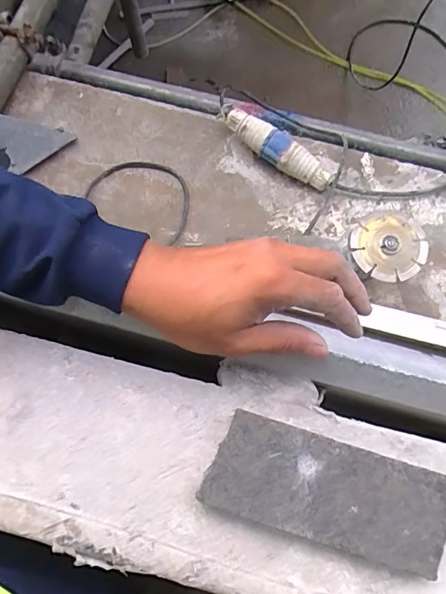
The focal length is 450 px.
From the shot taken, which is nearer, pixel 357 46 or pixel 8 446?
pixel 8 446

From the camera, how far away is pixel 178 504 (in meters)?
0.29

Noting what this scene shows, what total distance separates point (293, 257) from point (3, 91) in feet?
2.55

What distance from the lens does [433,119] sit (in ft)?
5.96

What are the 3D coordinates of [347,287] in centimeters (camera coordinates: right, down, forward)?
(8.0, -0.6, 28.9)

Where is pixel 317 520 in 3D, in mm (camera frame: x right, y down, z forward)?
(58, 137, 274)

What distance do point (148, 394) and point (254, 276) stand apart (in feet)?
0.39

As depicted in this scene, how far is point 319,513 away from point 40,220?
0.24 metres

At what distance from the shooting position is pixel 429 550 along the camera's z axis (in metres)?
0.27

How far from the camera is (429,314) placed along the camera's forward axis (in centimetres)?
72.2

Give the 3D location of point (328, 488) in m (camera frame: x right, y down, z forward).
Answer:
(0.066, 0.119, 0.278)

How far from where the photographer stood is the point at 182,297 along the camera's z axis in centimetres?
26.0

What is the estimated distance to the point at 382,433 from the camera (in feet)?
1.00

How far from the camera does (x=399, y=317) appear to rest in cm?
67.8

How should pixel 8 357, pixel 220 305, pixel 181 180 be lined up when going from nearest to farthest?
1. pixel 220 305
2. pixel 8 357
3. pixel 181 180

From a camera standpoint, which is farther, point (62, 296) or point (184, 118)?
point (184, 118)

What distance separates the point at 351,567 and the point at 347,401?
0.12m

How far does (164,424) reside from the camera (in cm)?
30.3

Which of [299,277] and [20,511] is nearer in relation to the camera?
[299,277]

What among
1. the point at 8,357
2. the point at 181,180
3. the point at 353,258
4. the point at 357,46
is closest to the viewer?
the point at 8,357

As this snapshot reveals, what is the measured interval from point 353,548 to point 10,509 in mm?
219

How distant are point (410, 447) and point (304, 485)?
0.266 ft

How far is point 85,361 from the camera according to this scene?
313mm
